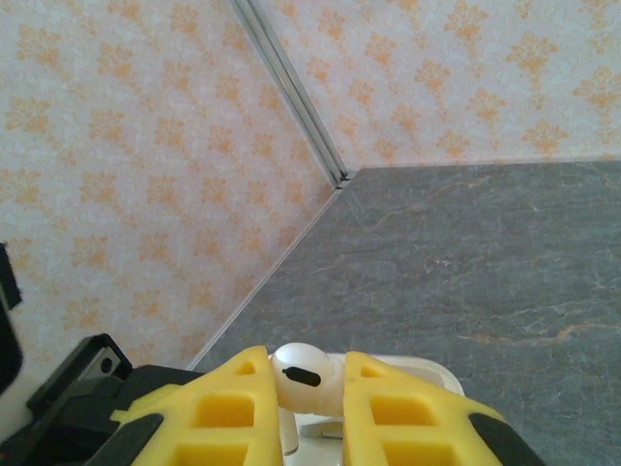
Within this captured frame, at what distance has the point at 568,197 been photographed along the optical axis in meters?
0.49

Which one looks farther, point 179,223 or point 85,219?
point 179,223

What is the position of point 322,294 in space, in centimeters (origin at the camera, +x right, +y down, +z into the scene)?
(1.2, 9.8, 57.7)

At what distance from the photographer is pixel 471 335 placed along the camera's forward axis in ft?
1.35

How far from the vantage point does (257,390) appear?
0.235 feet

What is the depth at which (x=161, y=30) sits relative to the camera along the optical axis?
0.60m

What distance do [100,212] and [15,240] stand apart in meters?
0.11

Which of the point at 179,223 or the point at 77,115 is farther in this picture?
the point at 179,223

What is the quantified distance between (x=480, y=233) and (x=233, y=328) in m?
0.41

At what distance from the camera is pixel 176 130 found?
63.5 centimetres

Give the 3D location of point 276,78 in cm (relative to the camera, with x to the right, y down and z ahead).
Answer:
(-7.6, -30.1, 75.0)

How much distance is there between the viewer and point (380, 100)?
679 mm

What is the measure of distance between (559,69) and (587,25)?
5.5 centimetres

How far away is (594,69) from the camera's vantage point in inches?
17.87

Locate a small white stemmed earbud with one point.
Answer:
(298, 376)

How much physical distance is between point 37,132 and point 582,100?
0.72 meters

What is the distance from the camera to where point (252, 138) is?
0.74m

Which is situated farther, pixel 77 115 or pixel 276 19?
pixel 276 19
